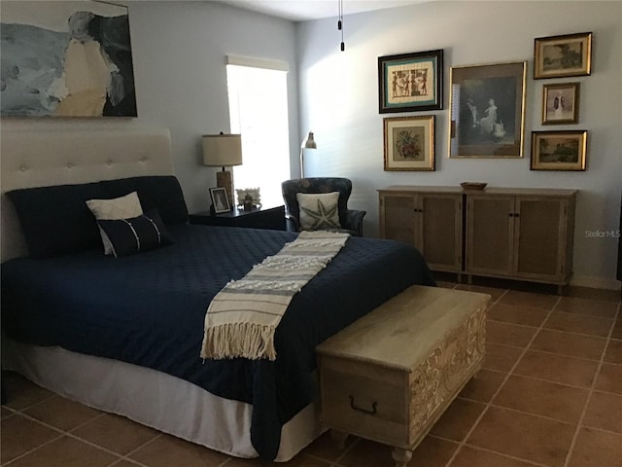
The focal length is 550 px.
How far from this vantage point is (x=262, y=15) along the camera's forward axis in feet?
16.6

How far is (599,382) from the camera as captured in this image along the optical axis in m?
2.88

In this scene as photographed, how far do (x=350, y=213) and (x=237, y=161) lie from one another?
1.13 meters

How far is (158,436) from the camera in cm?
253

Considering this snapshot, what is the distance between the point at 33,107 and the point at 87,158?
1.46 ft

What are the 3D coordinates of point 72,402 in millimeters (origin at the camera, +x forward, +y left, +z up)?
(2912, 1272, -899)

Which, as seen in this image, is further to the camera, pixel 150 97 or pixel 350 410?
pixel 150 97

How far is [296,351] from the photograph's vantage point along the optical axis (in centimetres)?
214

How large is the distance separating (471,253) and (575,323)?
1.05m

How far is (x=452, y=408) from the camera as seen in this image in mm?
2695

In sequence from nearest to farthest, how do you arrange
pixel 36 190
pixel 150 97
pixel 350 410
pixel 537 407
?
pixel 350 410 → pixel 537 407 → pixel 36 190 → pixel 150 97

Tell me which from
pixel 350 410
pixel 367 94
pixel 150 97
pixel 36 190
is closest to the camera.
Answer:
pixel 350 410

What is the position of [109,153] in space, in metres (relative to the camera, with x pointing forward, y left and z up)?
(3.74, 1.38, 0.55)

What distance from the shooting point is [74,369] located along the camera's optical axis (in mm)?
2863

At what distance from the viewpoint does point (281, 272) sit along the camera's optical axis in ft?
8.63

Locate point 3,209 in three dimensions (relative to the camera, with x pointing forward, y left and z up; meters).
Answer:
(3.17, 1.79, 0.14)

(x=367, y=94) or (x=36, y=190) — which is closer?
(x=36, y=190)

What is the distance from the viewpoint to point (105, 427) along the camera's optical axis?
104 inches

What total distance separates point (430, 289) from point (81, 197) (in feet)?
7.12

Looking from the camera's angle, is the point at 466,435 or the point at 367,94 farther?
the point at 367,94

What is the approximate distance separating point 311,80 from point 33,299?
3612 millimetres

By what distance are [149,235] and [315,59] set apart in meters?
2.99

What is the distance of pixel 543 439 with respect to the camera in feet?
7.85
